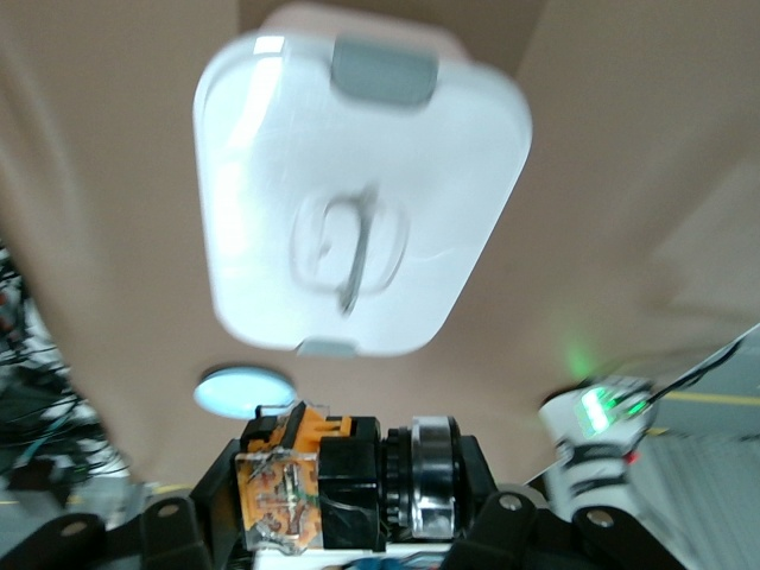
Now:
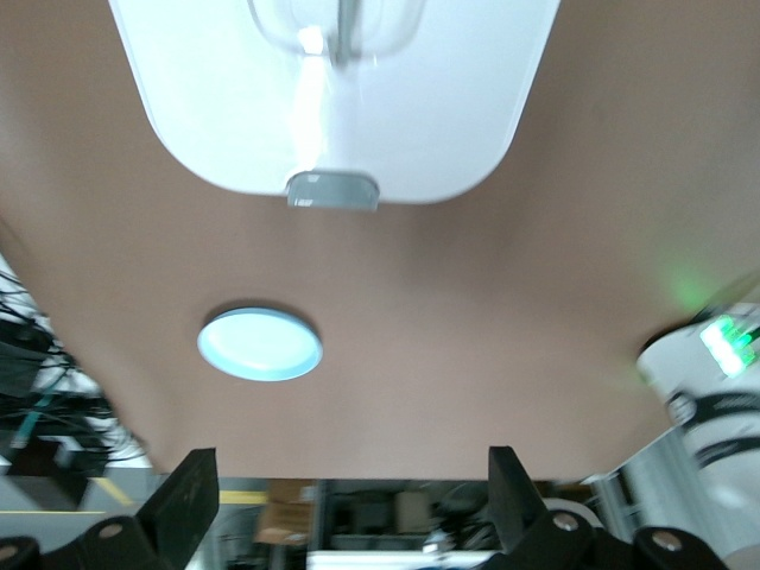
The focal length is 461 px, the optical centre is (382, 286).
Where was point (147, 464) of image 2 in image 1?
[125, 476]
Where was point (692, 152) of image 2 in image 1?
[571, 291]
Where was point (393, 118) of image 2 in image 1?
[372, 318]
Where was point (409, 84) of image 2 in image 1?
[382, 306]
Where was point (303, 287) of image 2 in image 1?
[286, 356]
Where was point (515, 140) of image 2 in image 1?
hidden
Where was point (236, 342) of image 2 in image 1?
[226, 390]
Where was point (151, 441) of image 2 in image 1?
[134, 457]
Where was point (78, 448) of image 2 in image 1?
[69, 465]
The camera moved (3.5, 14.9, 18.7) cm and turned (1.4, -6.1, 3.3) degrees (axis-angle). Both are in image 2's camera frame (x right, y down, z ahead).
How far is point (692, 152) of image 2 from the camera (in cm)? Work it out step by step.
Match in image 1: (571, 291)
Lens distortion: small
Without the rotation = (571, 291) rotated by (-1.4, 6.1, -3.3) degrees = (632, 290)
Parallax in y = 290 - 152 = 138 px
Pixels from centre = 290 - 286 = 4 px
Depth = (focal length * move down - pixels from centre * move ahead) / parallax = (461 * 14.9 - 4 * 18.7) / 138 = (6868.9 - 74.8) / 138 = 6794.1 / 138 = 49.2 cm
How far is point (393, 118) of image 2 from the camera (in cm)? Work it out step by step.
Match in image 1: (372, 318)
Lens distortion: small
Without the rotation = (372, 318) rotated by (-1.4, 6.1, -3.3) degrees = (423, 329)
Parallax in y = 329 - 118 = 211 px
Pixels from centre = 329 - 286 = 43 px
Depth = (focal length * move down - pixels from centre * move ahead) / parallax = (461 * 14.9 - 43 * 18.7) / 211 = (6868.9 - 804.1) / 211 = 6064.8 / 211 = 28.7 cm
